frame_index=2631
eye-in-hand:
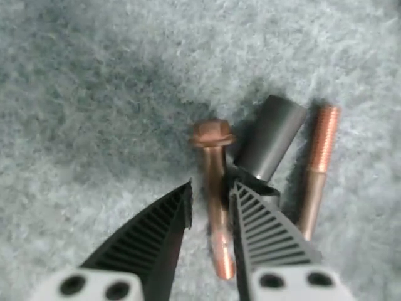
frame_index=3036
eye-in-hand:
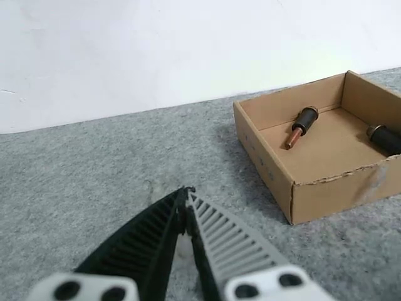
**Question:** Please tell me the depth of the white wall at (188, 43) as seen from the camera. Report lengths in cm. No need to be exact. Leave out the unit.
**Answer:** 41

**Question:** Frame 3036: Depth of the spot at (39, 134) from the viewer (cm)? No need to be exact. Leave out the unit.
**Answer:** 47

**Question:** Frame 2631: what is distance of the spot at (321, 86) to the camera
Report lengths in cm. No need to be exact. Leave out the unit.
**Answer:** 13

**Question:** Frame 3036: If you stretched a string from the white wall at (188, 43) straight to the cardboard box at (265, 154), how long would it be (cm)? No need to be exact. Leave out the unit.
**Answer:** 23

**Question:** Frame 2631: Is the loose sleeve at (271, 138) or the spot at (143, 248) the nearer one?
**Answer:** spot at (143, 248)

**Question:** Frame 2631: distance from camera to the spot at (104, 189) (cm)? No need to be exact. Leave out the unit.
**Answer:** 13

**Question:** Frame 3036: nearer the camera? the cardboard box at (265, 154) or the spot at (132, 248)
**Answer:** spot at (132, 248)

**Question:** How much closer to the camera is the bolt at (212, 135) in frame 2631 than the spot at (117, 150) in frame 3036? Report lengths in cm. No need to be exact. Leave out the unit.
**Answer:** 27

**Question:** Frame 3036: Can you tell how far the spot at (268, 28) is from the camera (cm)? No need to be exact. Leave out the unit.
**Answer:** 40

